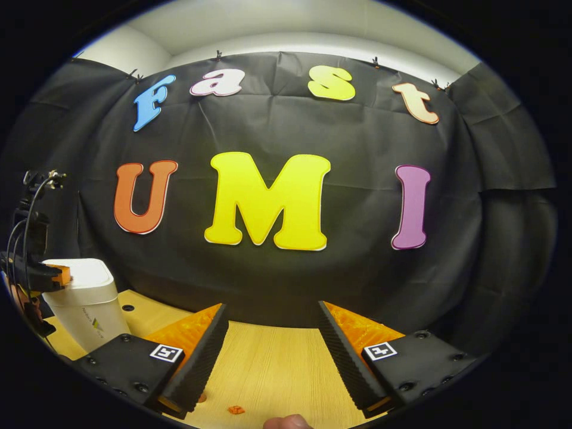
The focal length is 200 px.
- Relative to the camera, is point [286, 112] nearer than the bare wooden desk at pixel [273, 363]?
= No.
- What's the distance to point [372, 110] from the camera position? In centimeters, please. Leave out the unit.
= 56.4
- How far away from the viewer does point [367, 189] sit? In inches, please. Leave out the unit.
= 20.4
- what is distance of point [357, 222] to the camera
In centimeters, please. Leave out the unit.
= 51.6
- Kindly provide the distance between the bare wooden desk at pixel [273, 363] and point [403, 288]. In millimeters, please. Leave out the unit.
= 513
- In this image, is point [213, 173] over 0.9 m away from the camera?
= No.
